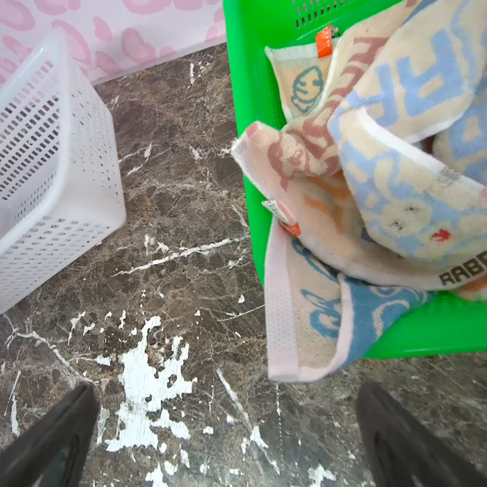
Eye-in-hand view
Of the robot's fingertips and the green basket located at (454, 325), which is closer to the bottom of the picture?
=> The robot's fingertips.
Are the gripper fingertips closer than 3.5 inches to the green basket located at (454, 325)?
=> No.
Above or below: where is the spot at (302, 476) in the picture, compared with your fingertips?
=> Below.
